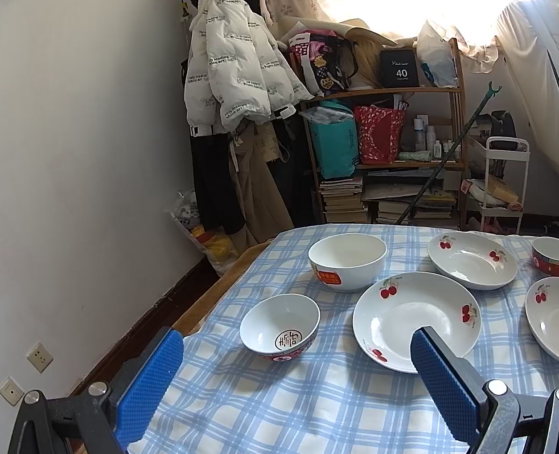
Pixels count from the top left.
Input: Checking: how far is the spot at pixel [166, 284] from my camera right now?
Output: It's 48 in away.
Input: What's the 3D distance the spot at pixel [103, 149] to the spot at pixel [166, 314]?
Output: Estimated: 31 in.
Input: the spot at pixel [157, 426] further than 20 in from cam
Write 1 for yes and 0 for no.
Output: 0
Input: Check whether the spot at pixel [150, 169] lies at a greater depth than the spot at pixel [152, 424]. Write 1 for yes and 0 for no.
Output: 1
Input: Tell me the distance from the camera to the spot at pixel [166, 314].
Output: Estimated at 46 in.
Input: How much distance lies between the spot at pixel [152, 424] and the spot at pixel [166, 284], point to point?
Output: They're about 40 in apart.
